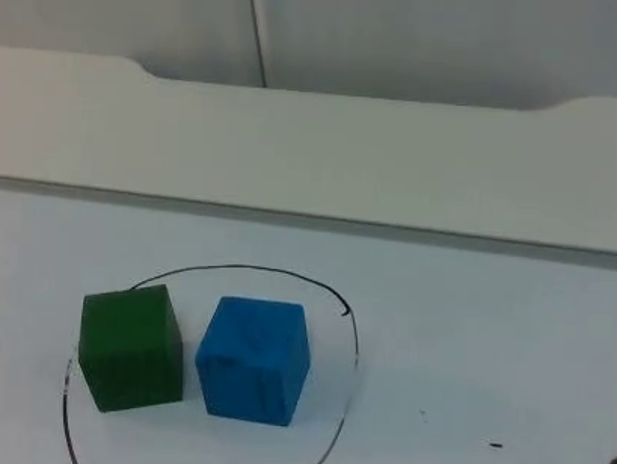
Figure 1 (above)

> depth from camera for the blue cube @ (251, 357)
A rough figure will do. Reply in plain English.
Approximately 488 mm.
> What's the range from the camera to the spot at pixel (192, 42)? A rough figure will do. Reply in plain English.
That's 843 mm.
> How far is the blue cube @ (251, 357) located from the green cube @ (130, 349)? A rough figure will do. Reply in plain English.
I get 69 mm.
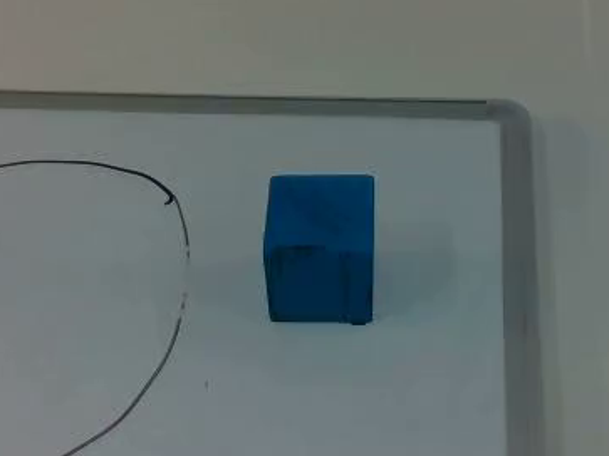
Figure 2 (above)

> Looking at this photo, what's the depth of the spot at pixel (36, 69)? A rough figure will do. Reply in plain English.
Depth: 646 mm.
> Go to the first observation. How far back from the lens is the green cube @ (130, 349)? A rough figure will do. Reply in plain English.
503 mm, roughly.
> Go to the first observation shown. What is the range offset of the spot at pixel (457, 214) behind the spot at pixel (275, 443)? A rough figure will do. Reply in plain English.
Estimated 145 mm.
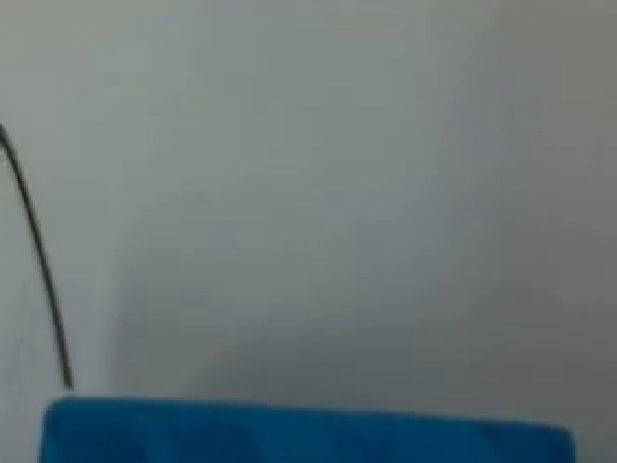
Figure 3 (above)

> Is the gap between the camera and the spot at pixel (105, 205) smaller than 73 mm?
No.
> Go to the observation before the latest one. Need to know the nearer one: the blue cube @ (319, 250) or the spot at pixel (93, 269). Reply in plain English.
That's the blue cube @ (319, 250).
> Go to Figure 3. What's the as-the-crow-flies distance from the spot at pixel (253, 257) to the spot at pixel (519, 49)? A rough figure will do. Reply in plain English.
About 48 mm.
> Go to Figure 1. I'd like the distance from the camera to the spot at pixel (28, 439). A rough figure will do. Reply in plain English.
Roughly 527 mm from the viewpoint.
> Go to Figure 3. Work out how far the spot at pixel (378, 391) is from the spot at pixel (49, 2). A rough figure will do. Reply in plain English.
They're about 76 mm apart.
